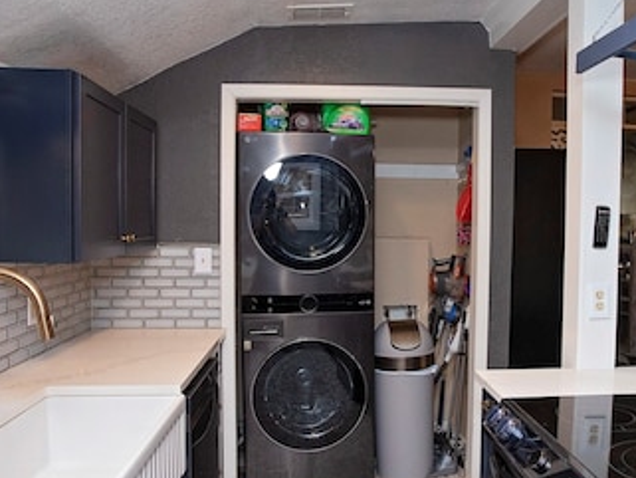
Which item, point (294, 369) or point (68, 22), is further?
point (294, 369)

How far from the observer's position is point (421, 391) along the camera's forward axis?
321 centimetres

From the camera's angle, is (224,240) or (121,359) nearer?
(121,359)

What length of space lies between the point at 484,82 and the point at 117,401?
227 cm

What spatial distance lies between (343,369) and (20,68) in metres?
1.94

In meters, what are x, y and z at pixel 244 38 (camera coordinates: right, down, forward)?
(-0.35, -1.00, 3.10)

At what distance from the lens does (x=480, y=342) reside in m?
3.08

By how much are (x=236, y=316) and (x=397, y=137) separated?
1664 mm

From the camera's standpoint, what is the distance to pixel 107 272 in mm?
3124

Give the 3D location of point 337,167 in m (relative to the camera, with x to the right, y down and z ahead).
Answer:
(0.11, -0.36, 3.09)

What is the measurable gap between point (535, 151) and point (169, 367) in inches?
93.2

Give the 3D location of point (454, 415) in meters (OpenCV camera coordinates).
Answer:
(0.87, 1.11, 3.67)

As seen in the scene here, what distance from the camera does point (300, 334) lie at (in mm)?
3089

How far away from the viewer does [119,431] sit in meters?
1.98

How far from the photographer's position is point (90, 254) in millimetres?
2199

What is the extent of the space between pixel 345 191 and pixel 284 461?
56.3 inches

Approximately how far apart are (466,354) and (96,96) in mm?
2371

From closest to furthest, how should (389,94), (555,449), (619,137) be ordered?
(555,449) < (619,137) < (389,94)

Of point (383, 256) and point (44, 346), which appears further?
point (383, 256)

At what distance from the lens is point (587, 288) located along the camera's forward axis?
1961 mm

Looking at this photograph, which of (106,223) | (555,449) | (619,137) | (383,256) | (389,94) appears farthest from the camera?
(383,256)

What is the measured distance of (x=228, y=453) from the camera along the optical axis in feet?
10.2

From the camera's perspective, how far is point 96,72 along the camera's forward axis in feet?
8.96
